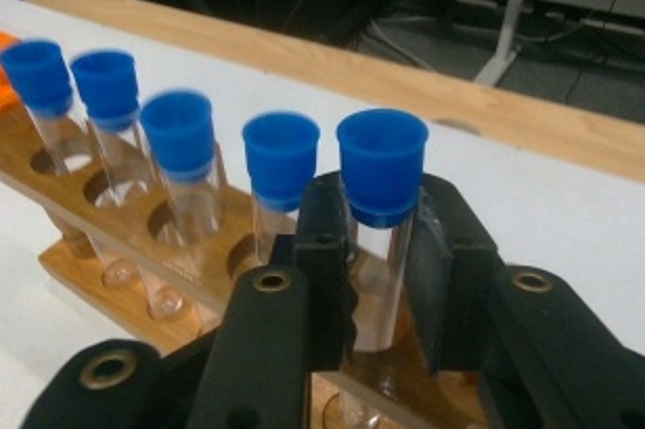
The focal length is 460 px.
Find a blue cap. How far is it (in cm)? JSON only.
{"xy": [382, 134], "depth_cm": 7.4}
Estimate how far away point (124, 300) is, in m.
0.20
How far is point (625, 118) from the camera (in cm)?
137.1
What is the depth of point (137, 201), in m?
0.14
